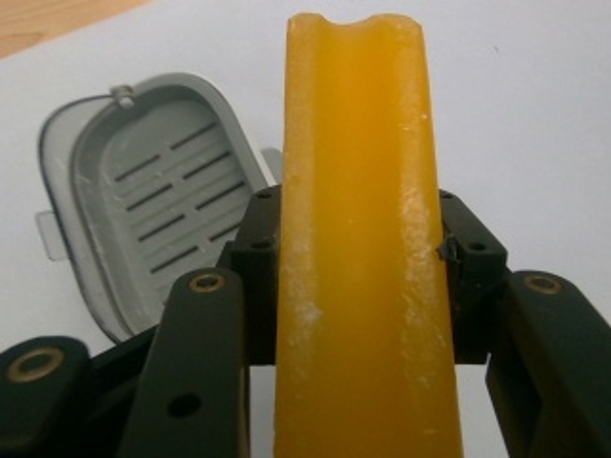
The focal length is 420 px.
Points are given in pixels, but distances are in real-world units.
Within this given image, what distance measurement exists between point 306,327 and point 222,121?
136 millimetres

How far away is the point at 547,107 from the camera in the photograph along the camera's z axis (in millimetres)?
251

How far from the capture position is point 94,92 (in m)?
0.24

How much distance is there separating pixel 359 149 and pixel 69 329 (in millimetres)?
190

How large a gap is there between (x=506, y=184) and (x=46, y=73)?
274 mm

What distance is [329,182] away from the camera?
8.5cm

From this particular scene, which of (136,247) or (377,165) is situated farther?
(136,247)

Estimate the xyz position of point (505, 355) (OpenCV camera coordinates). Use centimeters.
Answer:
(3.7, 2.3, 7.5)

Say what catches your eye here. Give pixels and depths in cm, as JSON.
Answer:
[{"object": "block", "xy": [363, 237], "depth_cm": 8.1}, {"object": "grey plastic lid", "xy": [149, 201], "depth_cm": 19.6}]

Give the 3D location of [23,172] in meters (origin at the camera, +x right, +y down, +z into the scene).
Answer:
(-0.151, -0.030, 0.228)

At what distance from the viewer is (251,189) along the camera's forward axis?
18.3cm

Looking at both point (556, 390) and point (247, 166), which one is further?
point (247, 166)

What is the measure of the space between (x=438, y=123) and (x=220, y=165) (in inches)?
5.30

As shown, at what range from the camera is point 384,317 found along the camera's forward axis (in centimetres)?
7.6

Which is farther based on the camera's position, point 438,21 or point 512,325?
point 438,21

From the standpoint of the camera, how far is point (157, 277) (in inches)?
7.47

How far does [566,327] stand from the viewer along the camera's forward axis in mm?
62

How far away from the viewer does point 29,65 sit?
0.24 meters
